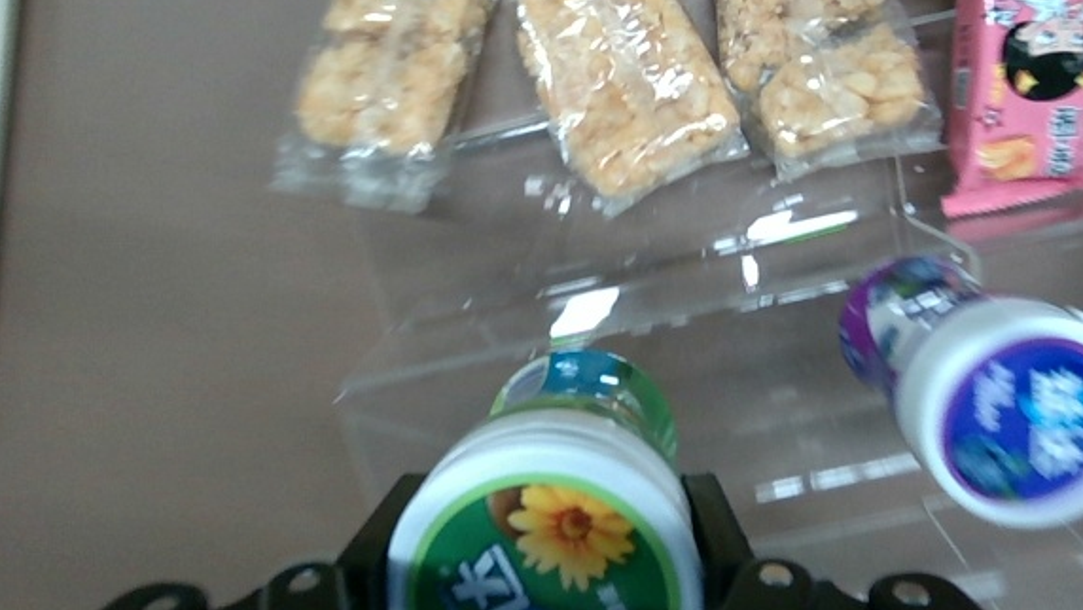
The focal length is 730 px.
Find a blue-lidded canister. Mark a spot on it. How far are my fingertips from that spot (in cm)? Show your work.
Where the fingertips would meet: at (564, 500), depth ≈ 15.5 cm
Blue-lidded canister: at (1023, 406), depth ≈ 17.5 cm
Ahead = object depth − fingertip depth = 17.5 − 15.5 = 2.0 cm
Right of the fingertips ≈ 11.0 cm
Down from the fingertips ≈ -1.5 cm
Distance = √(ahead² + right² + down²) = √(2.0² + 11.0² + (-1.5)²) = 11.3 cm
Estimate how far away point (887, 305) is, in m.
0.222
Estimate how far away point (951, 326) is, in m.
0.183
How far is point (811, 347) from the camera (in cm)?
35.1
